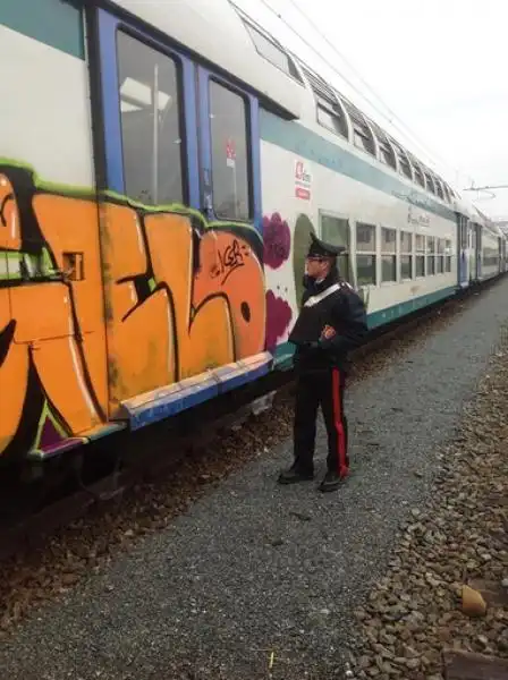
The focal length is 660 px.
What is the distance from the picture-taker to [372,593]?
3.15m

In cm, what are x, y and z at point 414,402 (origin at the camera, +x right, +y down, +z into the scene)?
(170, 67, 696)

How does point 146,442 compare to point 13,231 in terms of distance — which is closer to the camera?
point 13,231

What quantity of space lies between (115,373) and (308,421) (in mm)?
1671

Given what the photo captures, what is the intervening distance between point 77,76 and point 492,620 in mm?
3297

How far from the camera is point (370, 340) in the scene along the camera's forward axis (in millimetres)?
10930

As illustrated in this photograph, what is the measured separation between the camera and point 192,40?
163 inches

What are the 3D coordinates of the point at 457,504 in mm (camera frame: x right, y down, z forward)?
(1334, 1082, 4301)

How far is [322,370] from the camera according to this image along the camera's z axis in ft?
15.0

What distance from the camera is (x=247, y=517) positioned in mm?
4059

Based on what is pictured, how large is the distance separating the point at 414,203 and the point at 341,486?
8463 millimetres

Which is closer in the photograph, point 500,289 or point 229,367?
point 229,367

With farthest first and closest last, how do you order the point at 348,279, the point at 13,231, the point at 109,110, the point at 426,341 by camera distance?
the point at 426,341 > the point at 348,279 > the point at 109,110 > the point at 13,231

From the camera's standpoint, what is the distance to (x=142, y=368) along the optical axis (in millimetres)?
3768

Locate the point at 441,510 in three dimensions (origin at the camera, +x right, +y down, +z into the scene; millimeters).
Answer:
(1200, 1091, 4195)

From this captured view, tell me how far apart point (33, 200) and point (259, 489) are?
8.19 ft

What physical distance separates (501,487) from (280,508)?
5.38 ft

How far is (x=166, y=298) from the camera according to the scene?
3.98 m

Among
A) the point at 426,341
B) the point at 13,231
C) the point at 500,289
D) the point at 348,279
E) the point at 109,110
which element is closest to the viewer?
the point at 13,231

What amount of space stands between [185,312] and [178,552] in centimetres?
147

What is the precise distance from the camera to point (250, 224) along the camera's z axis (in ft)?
17.1

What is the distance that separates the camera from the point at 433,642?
2814 millimetres

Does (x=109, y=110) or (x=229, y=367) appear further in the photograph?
(x=229, y=367)
